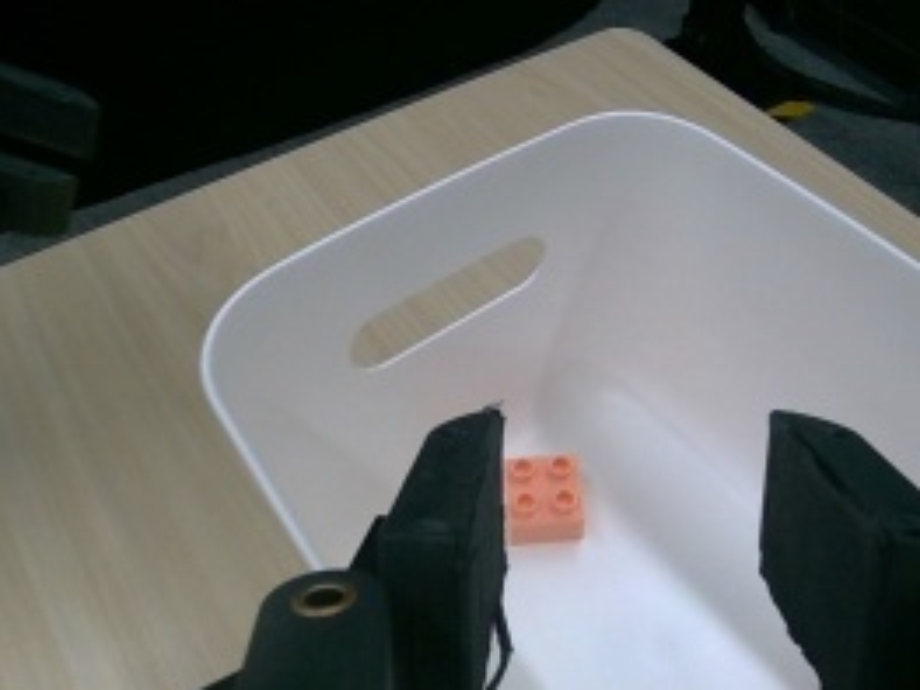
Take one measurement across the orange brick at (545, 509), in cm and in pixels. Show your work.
Actual span ≈ 3.5 cm
Endpoints: (542, 458), (548, 542)
Span in the image = √((548 − 542)² + (542 − 458)²) = 84 px
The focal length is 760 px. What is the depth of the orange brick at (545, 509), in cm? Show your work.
Depth = focal length × actual span ÷ span in the image = 760 × 3.5 ÷ 84 = 31.7 cm
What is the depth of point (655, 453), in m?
0.349
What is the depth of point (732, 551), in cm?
32.2
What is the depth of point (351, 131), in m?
0.490
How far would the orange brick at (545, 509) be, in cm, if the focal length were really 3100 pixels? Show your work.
Depth = focal length × actual span ÷ span in the image = 3100 × 3.5 ÷ 84 = 129.2 cm
